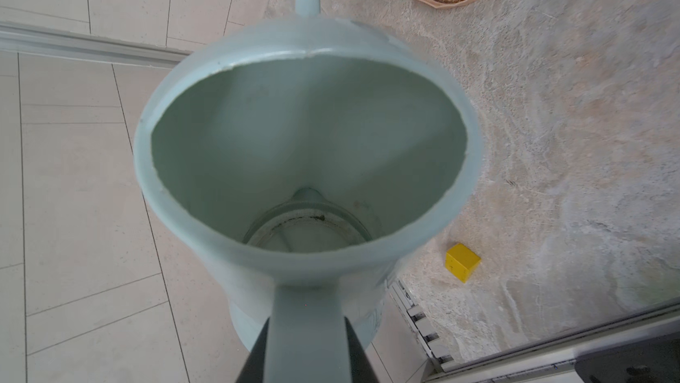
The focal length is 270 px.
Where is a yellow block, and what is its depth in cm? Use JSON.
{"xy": [461, 263], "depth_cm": 32.2}
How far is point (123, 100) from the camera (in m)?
0.48
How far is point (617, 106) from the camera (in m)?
0.24
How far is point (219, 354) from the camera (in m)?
0.32
